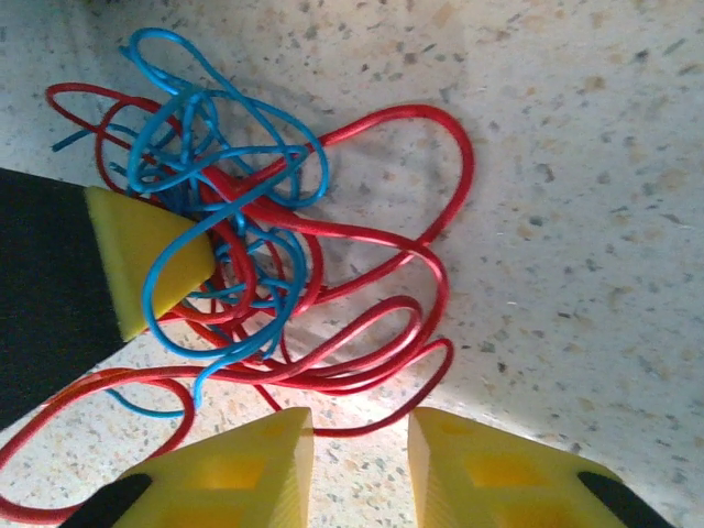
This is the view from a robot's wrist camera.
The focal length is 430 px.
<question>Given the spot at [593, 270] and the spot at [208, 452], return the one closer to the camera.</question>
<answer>The spot at [208, 452], by the look of it.</answer>
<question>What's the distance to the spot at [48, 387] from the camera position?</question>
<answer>Depth: 0.084 m.</answer>
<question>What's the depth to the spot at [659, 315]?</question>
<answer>Roughly 0.088 m from the viewpoint.</answer>
